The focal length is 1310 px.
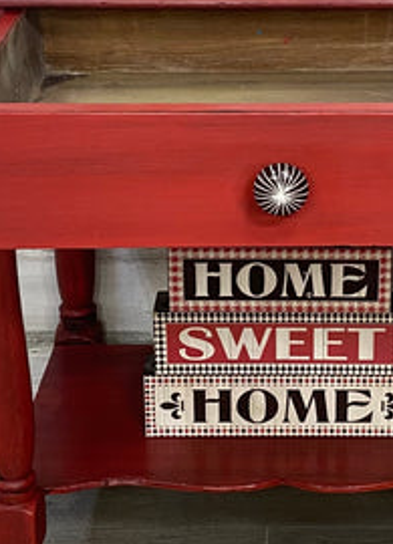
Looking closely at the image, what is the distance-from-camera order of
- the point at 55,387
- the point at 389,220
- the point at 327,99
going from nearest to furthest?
the point at 389,220 < the point at 327,99 < the point at 55,387

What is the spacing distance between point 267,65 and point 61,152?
1.36 ft

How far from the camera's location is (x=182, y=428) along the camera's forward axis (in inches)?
64.8

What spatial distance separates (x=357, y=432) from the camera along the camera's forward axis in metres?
1.63

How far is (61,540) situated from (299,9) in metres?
0.84

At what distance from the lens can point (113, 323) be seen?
192 centimetres

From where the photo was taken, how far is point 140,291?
6.24ft

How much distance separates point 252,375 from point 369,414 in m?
0.15

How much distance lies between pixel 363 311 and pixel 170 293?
0.78ft

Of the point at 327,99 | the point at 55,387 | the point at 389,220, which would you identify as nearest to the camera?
the point at 389,220

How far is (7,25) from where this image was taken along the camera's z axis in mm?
1315

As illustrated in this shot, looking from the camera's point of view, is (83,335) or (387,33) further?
(83,335)

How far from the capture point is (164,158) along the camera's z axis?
3.82 feet

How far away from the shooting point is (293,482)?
1.55m

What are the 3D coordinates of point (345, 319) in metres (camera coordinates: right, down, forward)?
(0.18, 0.06, 1.58)

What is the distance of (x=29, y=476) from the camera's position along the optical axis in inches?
59.1

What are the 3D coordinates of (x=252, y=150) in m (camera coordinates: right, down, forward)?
(0.05, -0.11, 1.16)

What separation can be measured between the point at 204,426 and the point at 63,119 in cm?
61

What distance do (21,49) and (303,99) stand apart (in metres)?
0.31

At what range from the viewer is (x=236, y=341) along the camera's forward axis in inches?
63.2

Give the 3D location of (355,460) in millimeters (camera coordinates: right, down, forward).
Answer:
(192, 227, 1589)

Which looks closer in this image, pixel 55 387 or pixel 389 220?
pixel 389 220

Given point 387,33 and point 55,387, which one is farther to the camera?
point 55,387
